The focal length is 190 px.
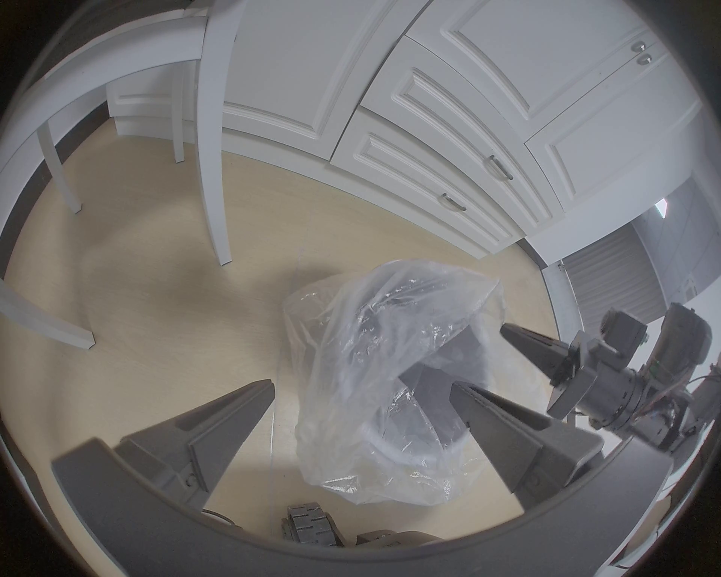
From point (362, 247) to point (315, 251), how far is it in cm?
13.8

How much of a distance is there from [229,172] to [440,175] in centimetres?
58.9

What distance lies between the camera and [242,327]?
32.7 cm

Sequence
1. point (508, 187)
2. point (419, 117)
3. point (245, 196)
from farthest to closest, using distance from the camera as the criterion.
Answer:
point (508, 187) → point (245, 196) → point (419, 117)

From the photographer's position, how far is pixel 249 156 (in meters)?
0.46

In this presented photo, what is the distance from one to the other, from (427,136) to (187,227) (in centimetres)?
58.9

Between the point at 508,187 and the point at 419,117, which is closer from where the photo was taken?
the point at 419,117

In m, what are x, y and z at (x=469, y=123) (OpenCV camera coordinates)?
(0.252, -0.384, 0.329)

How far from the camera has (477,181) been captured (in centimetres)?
46.7

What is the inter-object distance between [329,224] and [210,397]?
1.562 ft

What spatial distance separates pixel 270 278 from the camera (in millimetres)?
385

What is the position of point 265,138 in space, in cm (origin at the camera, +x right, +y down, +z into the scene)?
(-25.3, -39.9, 40.2)

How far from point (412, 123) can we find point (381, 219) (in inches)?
12.05

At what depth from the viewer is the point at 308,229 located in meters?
0.47

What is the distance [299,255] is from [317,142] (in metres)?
0.30

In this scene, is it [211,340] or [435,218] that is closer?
[211,340]

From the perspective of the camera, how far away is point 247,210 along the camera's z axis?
0.41 meters

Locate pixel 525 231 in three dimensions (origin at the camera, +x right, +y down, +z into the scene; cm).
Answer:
(65.1, -22.8, 60.6)

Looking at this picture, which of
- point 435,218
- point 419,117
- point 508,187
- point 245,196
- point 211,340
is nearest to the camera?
point 211,340

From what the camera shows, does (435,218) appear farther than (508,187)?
Yes

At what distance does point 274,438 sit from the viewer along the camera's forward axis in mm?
275

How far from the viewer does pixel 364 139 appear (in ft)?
1.36

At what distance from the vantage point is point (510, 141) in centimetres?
33.8
